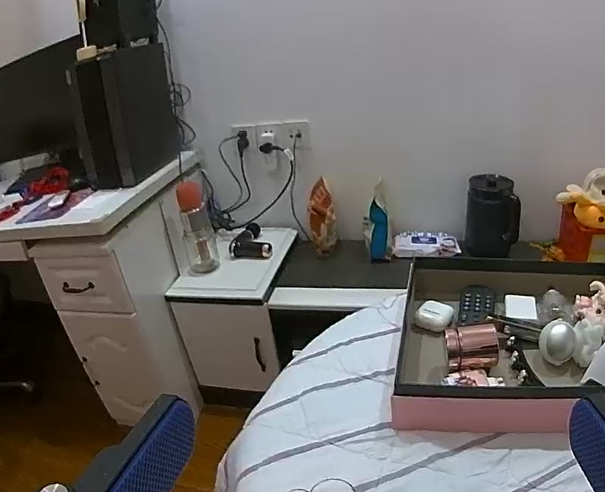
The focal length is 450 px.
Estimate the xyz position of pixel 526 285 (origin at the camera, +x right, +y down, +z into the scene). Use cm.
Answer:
(28.7, 5.0, 53.1)

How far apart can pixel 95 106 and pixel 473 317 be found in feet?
3.428

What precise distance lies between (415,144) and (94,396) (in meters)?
1.427

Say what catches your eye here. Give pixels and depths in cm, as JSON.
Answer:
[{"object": "low dark-topped cabinet", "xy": [345, 272], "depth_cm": 126.8}, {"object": "white desk", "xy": [81, 239], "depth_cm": 101.2}, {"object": "dark monitor", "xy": [31, 108], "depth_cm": 133.4}]

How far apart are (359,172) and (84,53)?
2.870 feet

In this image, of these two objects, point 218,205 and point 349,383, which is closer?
point 349,383

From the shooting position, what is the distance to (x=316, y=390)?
1.490 ft

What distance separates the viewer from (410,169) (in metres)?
1.307

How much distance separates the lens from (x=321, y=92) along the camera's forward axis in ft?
4.165

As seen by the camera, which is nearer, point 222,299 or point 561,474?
point 561,474

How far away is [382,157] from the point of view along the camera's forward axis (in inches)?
51.75

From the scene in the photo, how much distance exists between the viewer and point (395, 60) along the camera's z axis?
117.8cm

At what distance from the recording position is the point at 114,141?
1.107 metres

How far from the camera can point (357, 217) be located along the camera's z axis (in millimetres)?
1416

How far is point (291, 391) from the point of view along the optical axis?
460 mm

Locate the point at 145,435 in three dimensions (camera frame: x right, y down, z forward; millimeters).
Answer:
(-36, 41, 91)

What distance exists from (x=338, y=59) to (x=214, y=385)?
1.048 metres

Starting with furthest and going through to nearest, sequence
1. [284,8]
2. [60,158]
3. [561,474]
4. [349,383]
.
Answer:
[60,158]
[284,8]
[349,383]
[561,474]
